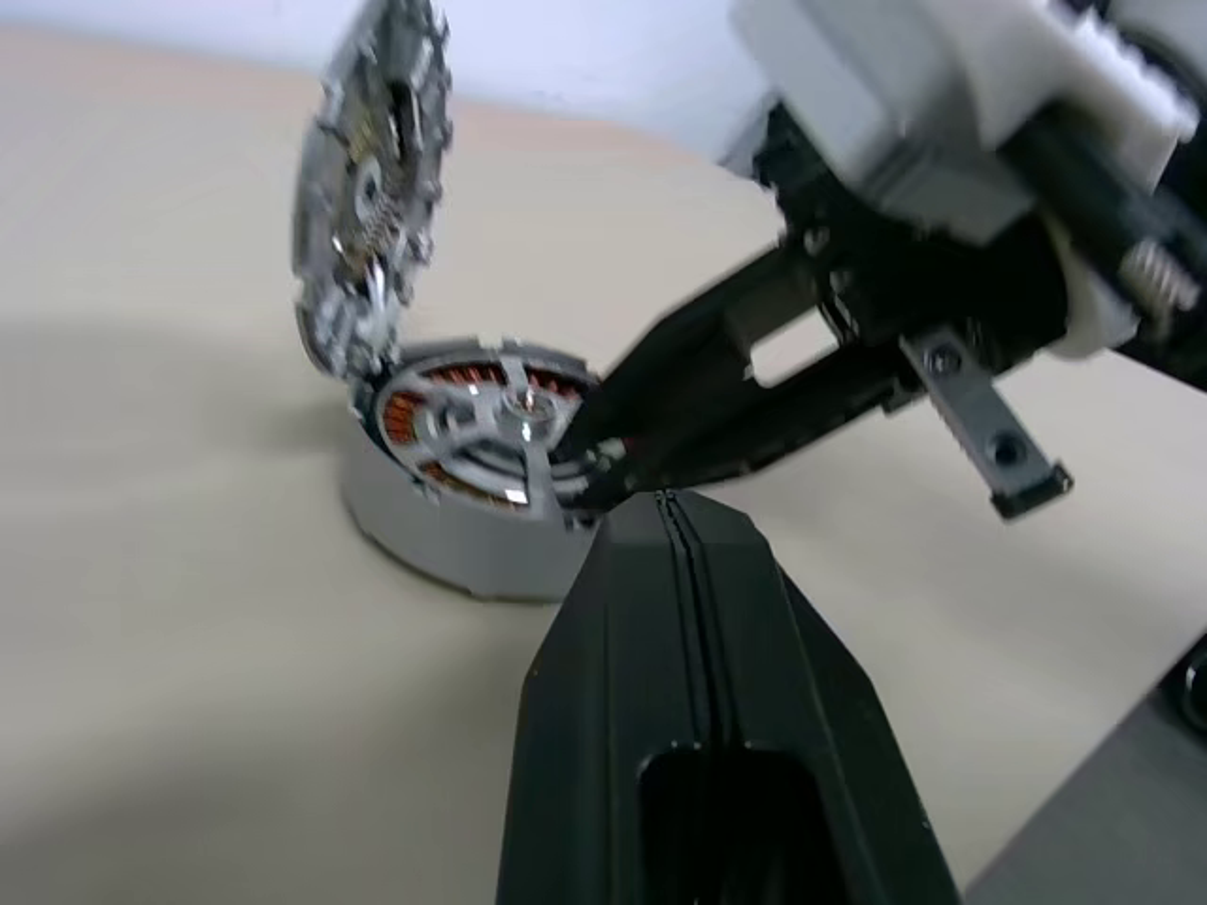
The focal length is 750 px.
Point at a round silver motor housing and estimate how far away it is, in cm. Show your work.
Location: (455, 481)
Opposite edges: (342, 469), (587, 472)
Size in the image = sqrt((587 - 342)**2 + (472 - 469)**2) = 245 px
True size ~ 6.2 cm
Distance = focal length * true size / size in the image = 750 * 6.2 / 245 = 19.0 cm
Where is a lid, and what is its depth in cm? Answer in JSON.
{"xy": [380, 136], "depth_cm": 15.2}
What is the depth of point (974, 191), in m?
0.103
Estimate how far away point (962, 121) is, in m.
0.091
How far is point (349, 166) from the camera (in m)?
0.146
